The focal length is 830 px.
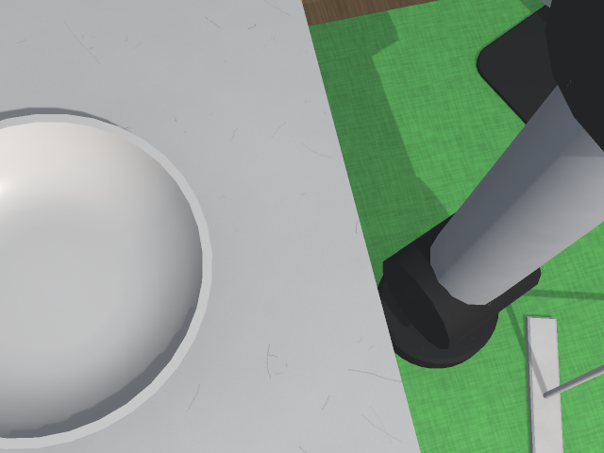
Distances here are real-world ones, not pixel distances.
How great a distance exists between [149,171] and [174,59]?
0.182 ft

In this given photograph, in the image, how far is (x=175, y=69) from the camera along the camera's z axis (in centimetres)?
31.0

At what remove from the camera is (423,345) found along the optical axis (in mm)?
800

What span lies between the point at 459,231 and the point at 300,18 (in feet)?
0.990

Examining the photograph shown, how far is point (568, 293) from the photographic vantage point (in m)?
0.859

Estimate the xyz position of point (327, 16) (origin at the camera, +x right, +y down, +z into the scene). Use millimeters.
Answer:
(61, -494, 1949)

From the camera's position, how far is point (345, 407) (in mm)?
270

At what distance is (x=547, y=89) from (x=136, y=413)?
0.770 metres

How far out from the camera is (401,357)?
824mm

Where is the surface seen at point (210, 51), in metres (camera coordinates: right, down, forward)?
(-0.034, -0.066, 0.313)

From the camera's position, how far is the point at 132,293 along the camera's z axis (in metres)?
0.277

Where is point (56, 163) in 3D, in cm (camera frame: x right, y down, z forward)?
(-8.4, -2.1, 28.5)

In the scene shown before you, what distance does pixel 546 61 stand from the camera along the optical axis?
0.941 metres

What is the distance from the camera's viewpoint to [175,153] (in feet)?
0.980

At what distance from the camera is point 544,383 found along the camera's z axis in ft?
2.673

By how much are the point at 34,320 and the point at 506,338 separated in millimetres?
646
